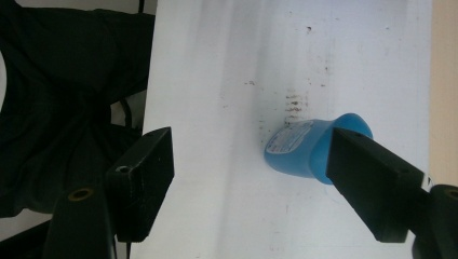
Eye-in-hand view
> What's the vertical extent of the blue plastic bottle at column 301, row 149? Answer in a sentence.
Its top is 163 mm up.
